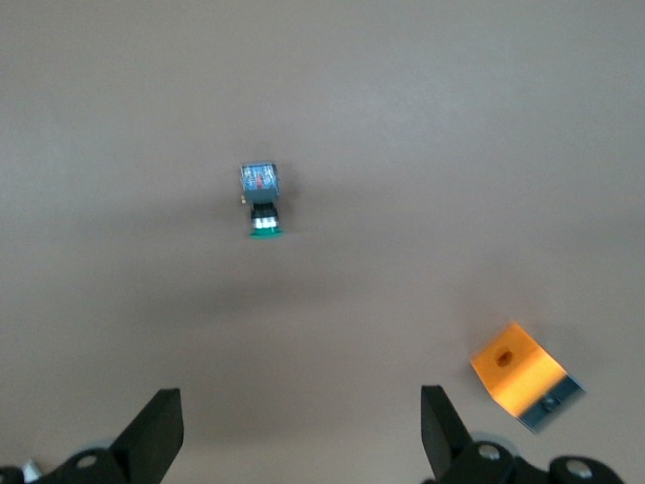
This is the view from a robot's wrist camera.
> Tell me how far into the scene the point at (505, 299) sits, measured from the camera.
About 46.2 centimetres.
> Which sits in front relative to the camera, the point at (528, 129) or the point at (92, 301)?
Going with the point at (528, 129).
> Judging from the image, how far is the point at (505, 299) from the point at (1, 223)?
The distance is about 58.5 centimetres.
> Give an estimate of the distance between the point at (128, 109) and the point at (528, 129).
42.2 centimetres
